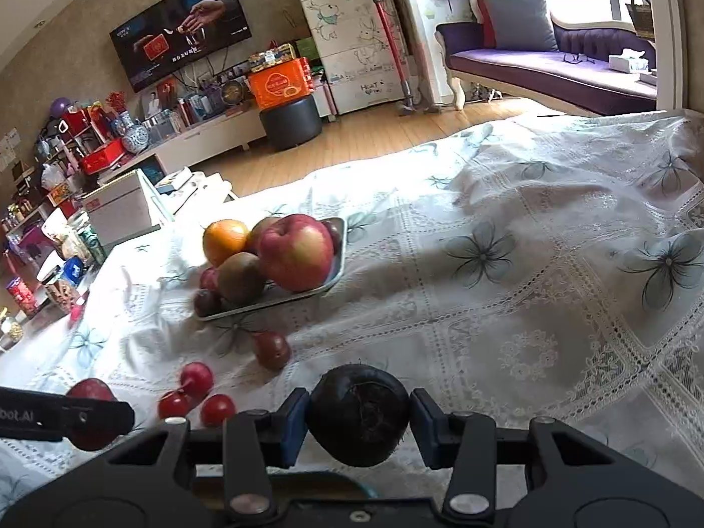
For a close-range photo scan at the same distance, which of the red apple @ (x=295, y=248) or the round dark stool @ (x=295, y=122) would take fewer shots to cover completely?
the red apple
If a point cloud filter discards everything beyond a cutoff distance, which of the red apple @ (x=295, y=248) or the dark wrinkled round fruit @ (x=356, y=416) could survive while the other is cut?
the dark wrinkled round fruit
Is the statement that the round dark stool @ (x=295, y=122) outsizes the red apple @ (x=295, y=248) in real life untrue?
no
